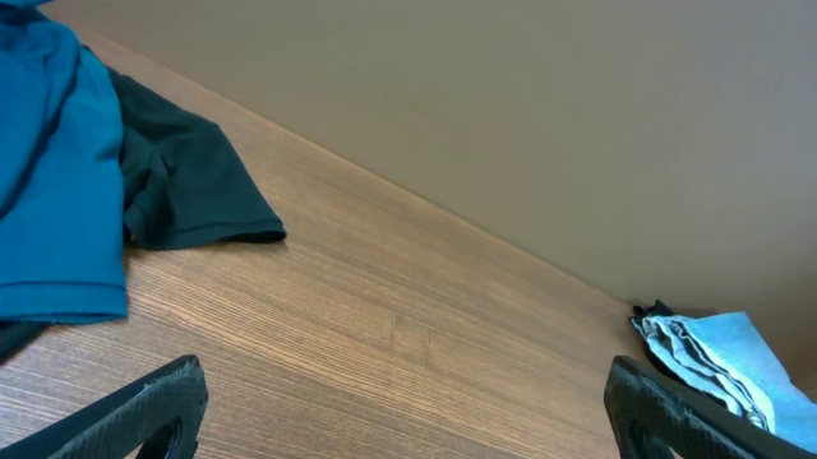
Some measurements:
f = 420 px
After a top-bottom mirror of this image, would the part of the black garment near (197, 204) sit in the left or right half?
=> left
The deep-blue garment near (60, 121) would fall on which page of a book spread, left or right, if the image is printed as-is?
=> left
